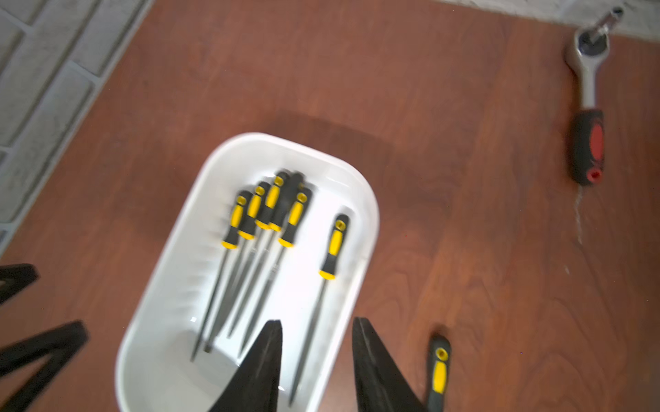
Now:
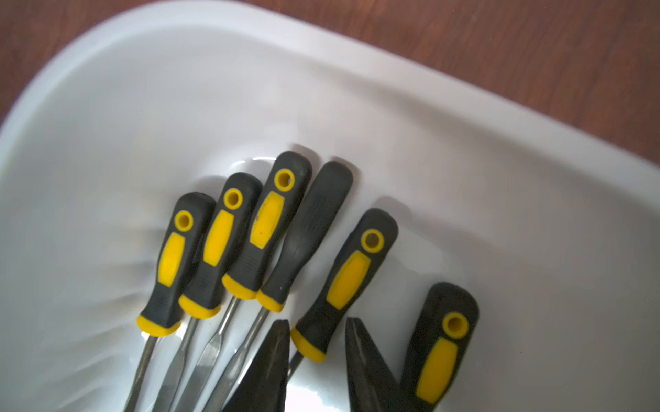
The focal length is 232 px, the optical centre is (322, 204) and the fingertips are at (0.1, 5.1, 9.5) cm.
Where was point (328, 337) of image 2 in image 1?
[292, 237]
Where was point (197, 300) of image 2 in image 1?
[246, 231]
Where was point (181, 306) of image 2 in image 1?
[239, 234]
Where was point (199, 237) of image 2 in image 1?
[246, 206]
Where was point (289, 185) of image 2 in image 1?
[281, 183]
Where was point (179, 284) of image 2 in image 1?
[238, 226]
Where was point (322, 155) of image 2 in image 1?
[292, 171]
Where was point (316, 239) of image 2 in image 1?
[291, 202]
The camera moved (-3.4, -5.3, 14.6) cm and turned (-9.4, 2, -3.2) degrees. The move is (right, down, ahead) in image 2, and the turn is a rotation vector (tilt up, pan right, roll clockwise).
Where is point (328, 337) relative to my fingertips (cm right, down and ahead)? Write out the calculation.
In image 1: (292, 237)
Lens distortion: small
Corrected for the turn = (292, 237) rotated by (9.4, -2, 3.2) degrees = (283, 197)
Disparity in y = 197 − 337 = -140 px
Pixels from centre = 197 − 204 = -7 px
Depth = (focal length × move down − pixels from centre × move ahead) / disparity = (232 × (-5.3) − (-7) × 14.6) / (-140) = (-1229.6 − (-102.2)) / (-140) = -1127.4 / (-140) = 8.1 cm
Right of the camera ≈ 0.2 cm
Down from the camera ≈ 4.3 cm
Offset = (right, down, depth) − fingertips = (0.2, 4.3, 8.1) − (0.1, 5.1, 9.5) = (0.1, -0.8, -1.4) cm
Is that point where the fingertips would close? maybe
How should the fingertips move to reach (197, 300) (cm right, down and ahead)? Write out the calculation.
In image 1: (246, 231)
Lens distortion: small
Corrected for the turn = (246, 231) rotated by (9.4, -2, 3.2) degrees = (237, 188)
Disparity in y = 188 − 300 = -112 px
Pixels from centre = 188 − 204 = -16 px
Depth = (focal length × move down − pixels from centre × move ahead) / disparity = (232 × (-5.3) − (-16) × 14.6) / (-112) = (-1229.6 − (-233.6)) / (-112) = -996 / (-112) = 8.9 cm
Right of the camera ≈ -4.8 cm
Down from the camera ≈ 3.4 cm
Offset = (right, down, depth) − fingertips = (-4.8, 3.4, 8.9) − (0.1, 5.1, 9.5) = (-4.9, -1.7, -0.6) cm
Is that point where the fingertips would close? maybe
